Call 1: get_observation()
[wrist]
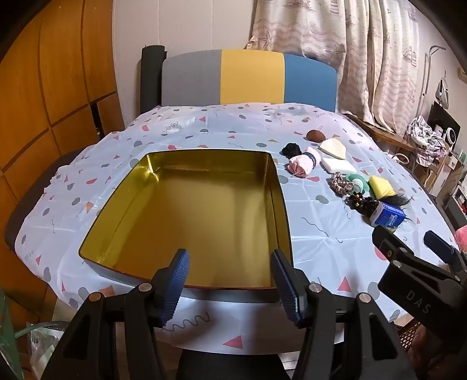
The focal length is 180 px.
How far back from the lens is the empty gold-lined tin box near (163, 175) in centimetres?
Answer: 38.7 centimetres
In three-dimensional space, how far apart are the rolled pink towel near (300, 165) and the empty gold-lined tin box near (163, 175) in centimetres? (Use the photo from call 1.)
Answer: 30.9 centimetres
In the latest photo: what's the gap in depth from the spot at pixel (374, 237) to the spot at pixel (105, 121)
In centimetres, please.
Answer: 89.0 centimetres
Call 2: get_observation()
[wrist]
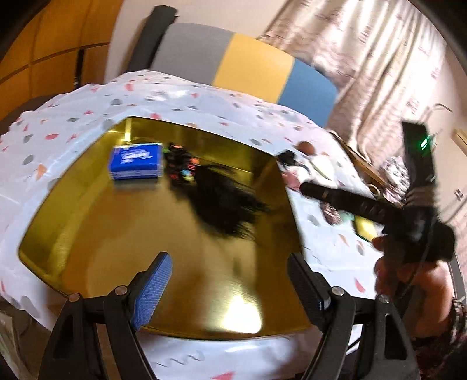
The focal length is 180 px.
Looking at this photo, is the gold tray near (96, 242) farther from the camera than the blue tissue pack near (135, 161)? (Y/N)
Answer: N
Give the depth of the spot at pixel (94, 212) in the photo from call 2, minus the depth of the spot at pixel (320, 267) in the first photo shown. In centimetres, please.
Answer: -5.2 centimetres
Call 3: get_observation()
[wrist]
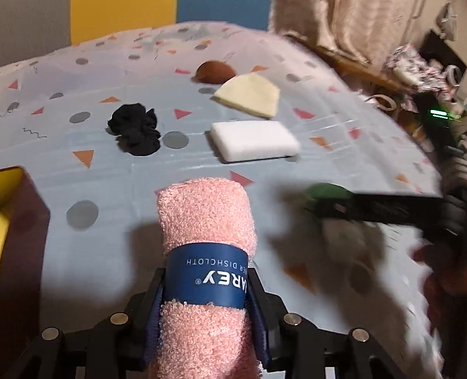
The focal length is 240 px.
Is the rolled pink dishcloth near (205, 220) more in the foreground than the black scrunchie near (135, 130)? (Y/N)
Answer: Y
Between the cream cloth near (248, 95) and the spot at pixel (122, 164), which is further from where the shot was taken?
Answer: The cream cloth near (248, 95)
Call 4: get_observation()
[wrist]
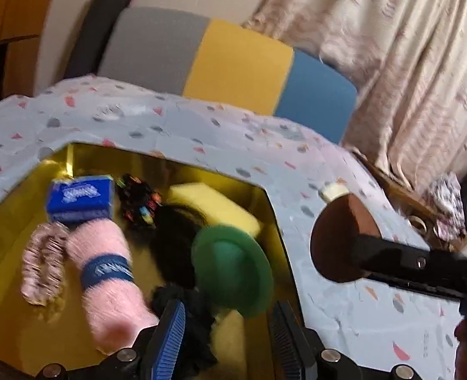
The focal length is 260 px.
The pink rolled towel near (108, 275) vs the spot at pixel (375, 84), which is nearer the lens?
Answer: The pink rolled towel near (108, 275)
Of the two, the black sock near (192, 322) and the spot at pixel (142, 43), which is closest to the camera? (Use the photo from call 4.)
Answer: The black sock near (192, 322)
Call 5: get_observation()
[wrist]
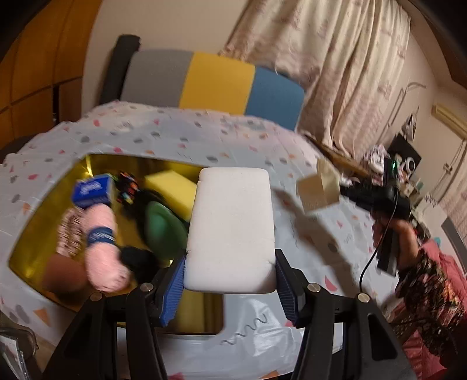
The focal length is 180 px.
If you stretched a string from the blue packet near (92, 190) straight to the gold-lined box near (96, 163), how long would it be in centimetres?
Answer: 9.5 centimetres
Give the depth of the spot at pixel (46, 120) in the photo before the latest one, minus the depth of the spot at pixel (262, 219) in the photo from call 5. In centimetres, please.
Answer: 29.1 centimetres
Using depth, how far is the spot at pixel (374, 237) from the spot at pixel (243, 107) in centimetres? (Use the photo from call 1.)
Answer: 95.7 centimetres
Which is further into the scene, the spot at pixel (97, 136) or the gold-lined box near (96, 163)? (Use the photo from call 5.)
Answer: The spot at pixel (97, 136)
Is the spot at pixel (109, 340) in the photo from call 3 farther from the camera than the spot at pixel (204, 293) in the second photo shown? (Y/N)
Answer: N
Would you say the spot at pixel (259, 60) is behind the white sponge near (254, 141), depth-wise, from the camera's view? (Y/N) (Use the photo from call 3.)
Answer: Y
